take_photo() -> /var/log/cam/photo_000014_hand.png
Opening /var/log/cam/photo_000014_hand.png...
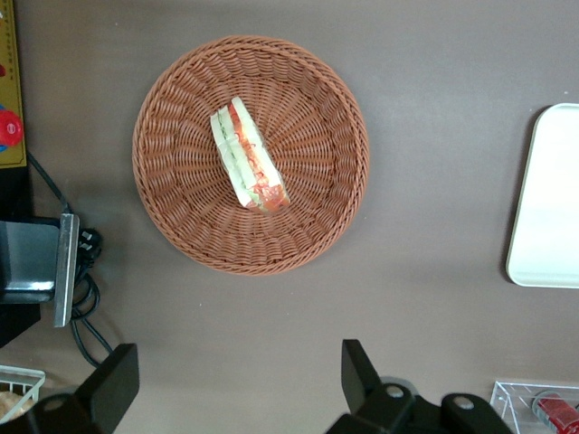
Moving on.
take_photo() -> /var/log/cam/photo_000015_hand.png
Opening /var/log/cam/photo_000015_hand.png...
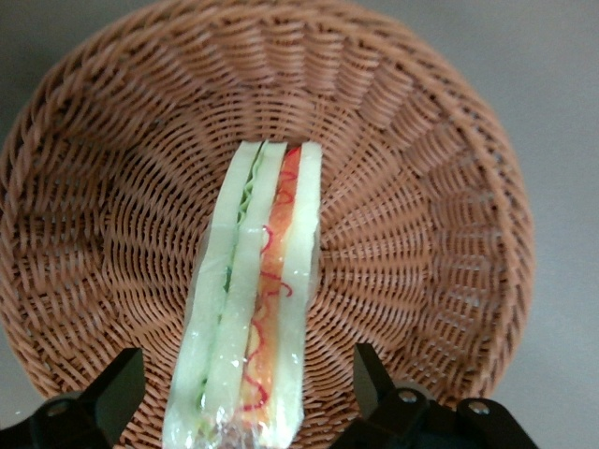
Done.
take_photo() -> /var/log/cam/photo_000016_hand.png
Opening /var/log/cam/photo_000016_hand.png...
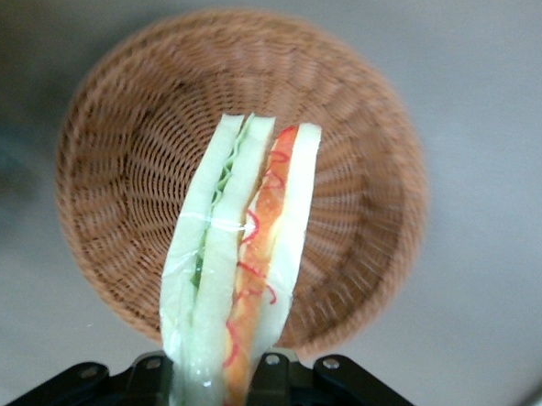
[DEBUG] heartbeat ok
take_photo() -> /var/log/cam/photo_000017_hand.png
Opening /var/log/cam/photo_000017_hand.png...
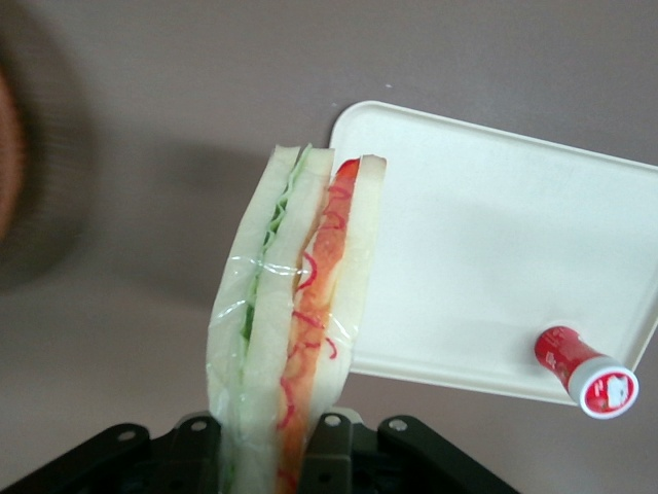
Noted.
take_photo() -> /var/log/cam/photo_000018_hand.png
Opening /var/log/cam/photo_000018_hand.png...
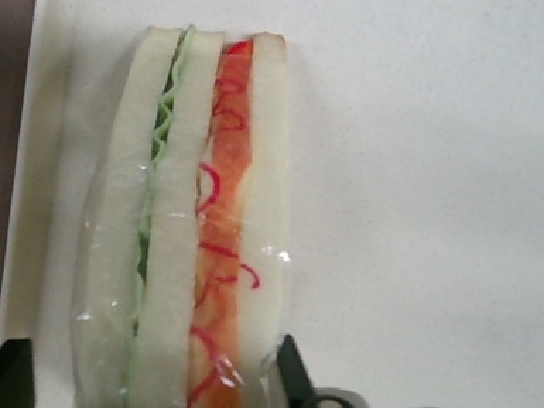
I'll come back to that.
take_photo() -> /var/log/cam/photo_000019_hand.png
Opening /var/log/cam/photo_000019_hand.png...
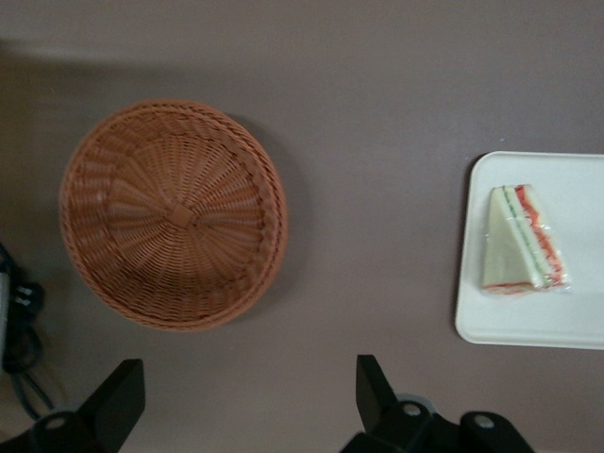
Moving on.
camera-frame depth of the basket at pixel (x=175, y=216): 0.501 m
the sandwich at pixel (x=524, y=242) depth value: 0.434 m
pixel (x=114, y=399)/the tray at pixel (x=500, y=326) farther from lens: the tray at pixel (x=500, y=326)
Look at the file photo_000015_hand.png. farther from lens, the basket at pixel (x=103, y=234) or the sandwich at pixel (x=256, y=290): the basket
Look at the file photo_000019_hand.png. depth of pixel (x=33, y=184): 0.516 m
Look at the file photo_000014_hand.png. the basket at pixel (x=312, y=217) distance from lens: 0.493 m
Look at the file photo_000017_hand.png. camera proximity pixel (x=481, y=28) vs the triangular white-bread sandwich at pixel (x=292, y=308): the triangular white-bread sandwich at pixel (x=292, y=308)
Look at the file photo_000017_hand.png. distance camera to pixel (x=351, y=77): 0.347 m
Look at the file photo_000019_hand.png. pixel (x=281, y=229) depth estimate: 0.451 m
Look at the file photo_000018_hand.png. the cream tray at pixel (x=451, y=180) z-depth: 0.212 m
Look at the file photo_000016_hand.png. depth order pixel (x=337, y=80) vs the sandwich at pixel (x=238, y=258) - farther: pixel (x=337, y=80)
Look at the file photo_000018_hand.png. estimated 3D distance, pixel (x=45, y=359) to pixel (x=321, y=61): 0.154 m
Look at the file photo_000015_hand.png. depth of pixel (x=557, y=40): 0.219 m
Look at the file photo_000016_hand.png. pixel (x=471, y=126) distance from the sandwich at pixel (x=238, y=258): 0.262 m
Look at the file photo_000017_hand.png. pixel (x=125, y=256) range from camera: 0.386 m
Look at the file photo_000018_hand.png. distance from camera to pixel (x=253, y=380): 0.132 m
